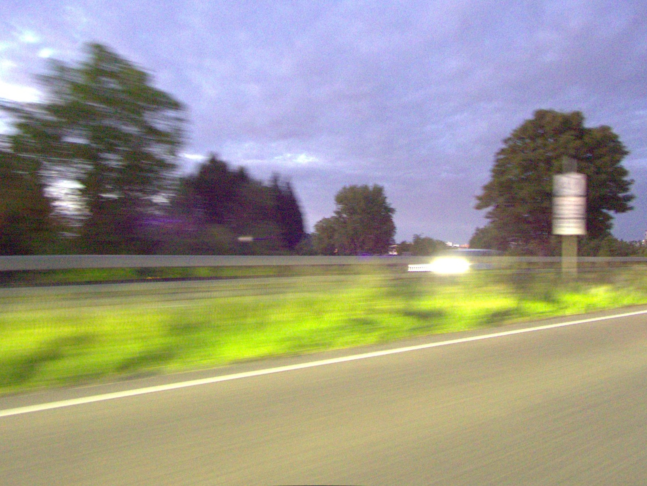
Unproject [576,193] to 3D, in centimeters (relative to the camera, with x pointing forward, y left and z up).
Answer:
(1148, -722, 135)

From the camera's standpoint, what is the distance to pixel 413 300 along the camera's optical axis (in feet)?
27.2

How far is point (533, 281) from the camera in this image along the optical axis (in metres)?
10.9

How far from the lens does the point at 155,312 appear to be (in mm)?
6475

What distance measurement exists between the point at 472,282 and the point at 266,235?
13.6m

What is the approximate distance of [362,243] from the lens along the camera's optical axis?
252 ft

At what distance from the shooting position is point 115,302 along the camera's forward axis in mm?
6040

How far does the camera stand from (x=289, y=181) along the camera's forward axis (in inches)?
1214

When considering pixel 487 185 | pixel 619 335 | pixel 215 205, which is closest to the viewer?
pixel 619 335

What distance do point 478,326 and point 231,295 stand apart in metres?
4.55

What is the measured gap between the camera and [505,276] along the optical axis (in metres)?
11.9

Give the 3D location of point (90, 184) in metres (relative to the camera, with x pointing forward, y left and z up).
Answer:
(16.62, 9.76, 2.34)

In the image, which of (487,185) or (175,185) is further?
(487,185)

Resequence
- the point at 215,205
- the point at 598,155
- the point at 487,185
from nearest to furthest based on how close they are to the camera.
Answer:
1. the point at 215,205
2. the point at 598,155
3. the point at 487,185

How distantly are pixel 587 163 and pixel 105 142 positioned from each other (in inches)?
1449

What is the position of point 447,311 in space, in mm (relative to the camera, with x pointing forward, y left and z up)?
(8071, -2511, -1333)

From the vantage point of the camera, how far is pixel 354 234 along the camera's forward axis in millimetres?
75010

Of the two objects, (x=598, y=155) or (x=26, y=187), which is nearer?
(x=26, y=187)

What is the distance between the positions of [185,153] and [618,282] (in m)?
18.2

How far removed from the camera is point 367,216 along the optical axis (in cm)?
7169

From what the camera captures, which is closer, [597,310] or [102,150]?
[597,310]

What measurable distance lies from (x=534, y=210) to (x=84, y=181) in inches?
1287

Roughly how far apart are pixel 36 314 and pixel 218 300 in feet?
9.35
